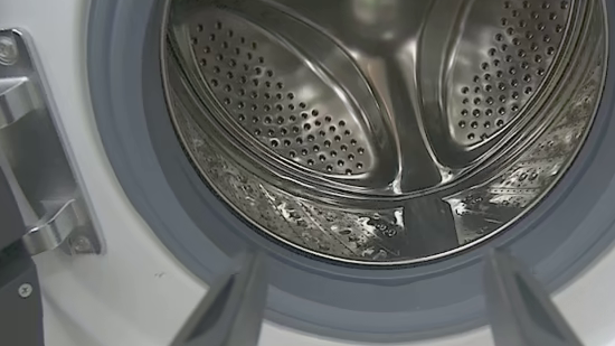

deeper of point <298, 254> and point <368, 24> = Point <368, 24>
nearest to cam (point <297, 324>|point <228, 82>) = Point <297, 324>
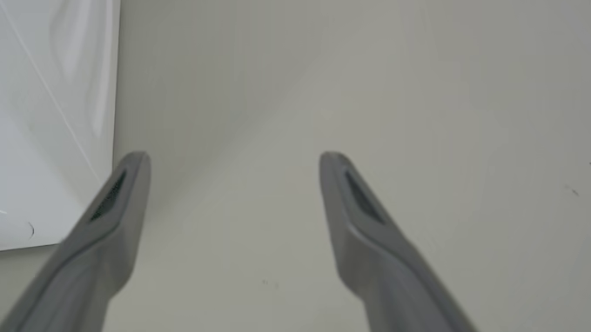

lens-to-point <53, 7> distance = 13.9 inches
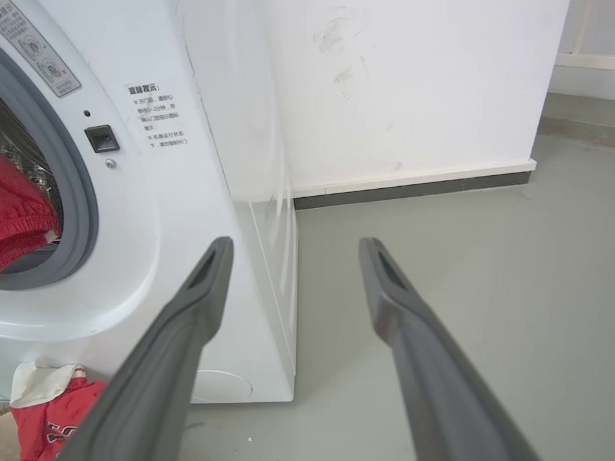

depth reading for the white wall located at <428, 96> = 31.8 inches
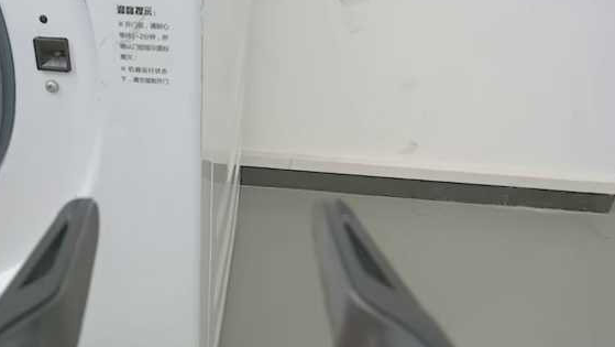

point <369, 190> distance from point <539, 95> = 12.8 inches
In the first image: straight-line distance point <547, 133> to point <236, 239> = 18.0 inches
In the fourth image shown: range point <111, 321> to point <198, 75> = 9.4 inches
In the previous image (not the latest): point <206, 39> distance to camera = 10.0 inches
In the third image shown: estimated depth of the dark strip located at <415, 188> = 37.9 inches
